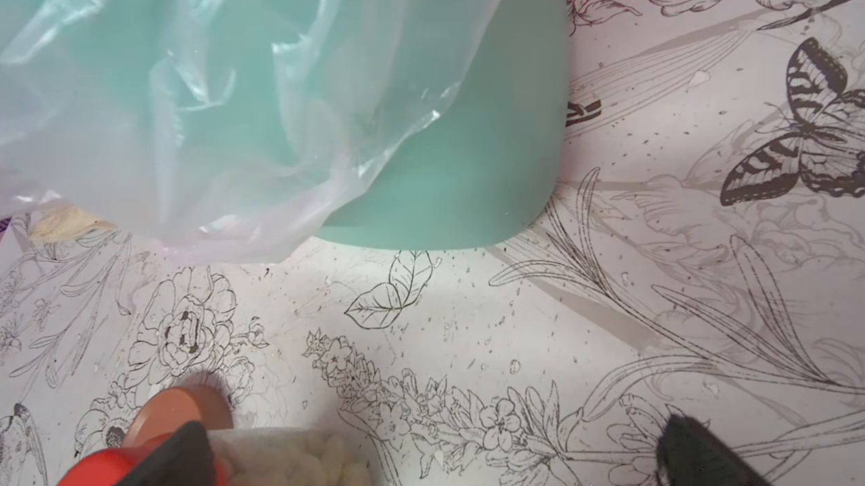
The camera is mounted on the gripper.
Suppose the brown lid at (193, 403) and the red lid at (106, 465) traded spots. Would the brown lid at (193, 403) then be nearer the camera than the red lid at (106, 465)? Answer: yes
A puck slides from the red lid at (106, 465) horizontally toward the left border of the image. Will it go over the image's central vertical line? Answer: no
If the gripper needs to retreat from the brown lid at (193, 403), does it go left or right from the camera's viewpoint? Answer: right
In a camera frame with z pointing forward, is the z-offset from the red lid at (106, 465) to the brown lid at (193, 403) positive or negative? Answer: positive
